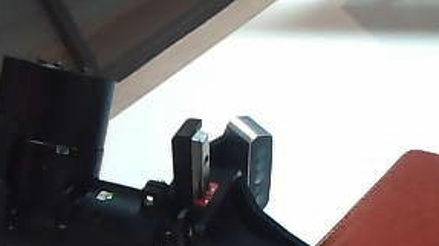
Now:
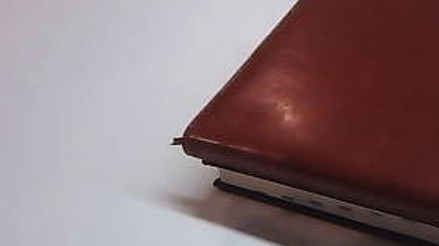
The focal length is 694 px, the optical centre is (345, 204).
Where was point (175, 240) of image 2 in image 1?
out of view
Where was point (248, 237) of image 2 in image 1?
out of view
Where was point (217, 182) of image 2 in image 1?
out of view
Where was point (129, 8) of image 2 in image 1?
hidden
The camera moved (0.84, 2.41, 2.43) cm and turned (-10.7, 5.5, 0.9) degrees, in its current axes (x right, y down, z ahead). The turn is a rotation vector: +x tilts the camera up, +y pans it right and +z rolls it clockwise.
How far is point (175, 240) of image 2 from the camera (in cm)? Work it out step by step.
In image 1: out of view, so can't triangulate
Depth ≈ 38.6 cm
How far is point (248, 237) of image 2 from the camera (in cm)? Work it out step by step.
In image 1: out of view, so can't triangulate
Depth ≈ 37.4 cm
